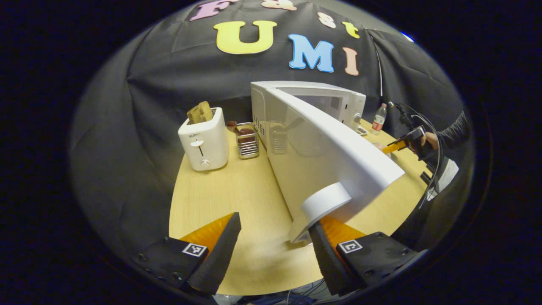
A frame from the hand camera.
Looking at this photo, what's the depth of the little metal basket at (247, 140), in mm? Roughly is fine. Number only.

452

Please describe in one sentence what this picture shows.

A fisheye view shows a two-fingered gripper at the open door of a white microwave on a light wooden table, with a white toaster nearby and colourful letters on a dark backdrop.

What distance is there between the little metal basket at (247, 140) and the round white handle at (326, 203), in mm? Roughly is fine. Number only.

387

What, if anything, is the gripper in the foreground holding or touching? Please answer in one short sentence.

The gripper is at the white handle of the microwave door.

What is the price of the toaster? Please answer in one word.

Indeterminable.

